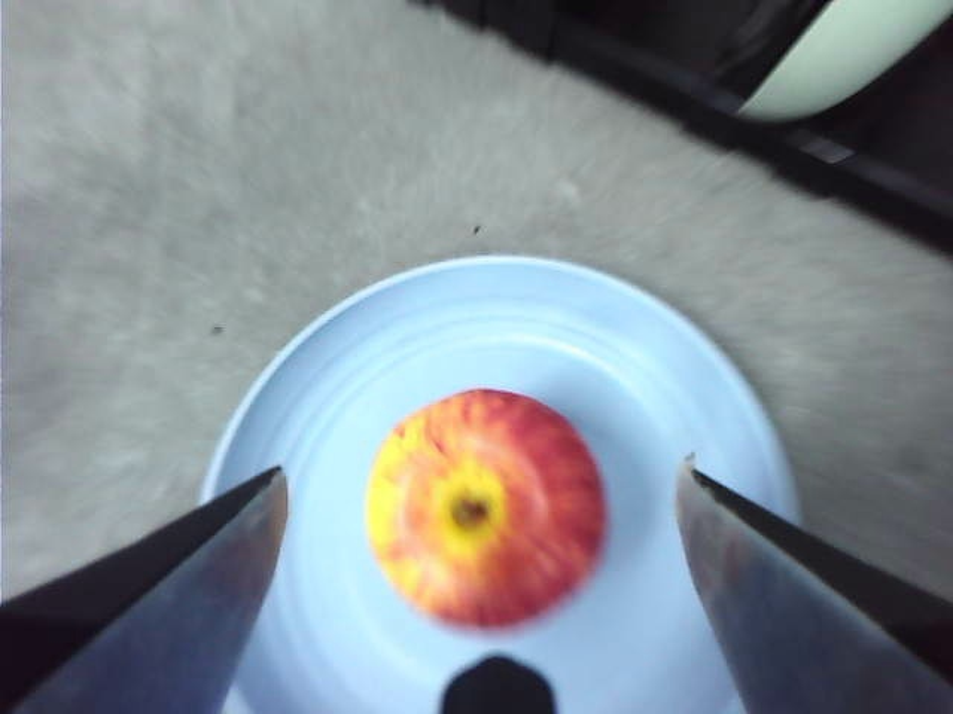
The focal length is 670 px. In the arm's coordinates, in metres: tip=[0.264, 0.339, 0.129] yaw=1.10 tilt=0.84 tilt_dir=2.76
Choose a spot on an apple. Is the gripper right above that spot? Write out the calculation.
Apple: pixel (484, 507)
Spot straight below the gripper: (503, 531)
Gap right in the picture: about -0.004 m
Gap up in the picture: about 0.006 m
Picture right, in the arm's axes = (cos(yaw), sin(yaw)) = (cos(1.10), sin(1.10)) = (0.454, 0.891)
Picture up, in the arm's axes = (-sin(yaw), cos(yaw)) = (-0.891, 0.454)
Move = gap right * picture right + gap up * picture up = -0.004 * (0.454, 0.891) + 0.006 * (-0.891, 0.454) = (-0.007, -0.001) m
Goal = tip + move = (0.264, 0.339) + (-0.007, -0.001) = (0.257, 0.338) m
Distance to move = sqrt((-0.007)^2 + (-0.001)^2) = 0.007 m
Lined up (within 0.02 m)? 0.007 < 0.02, so yes
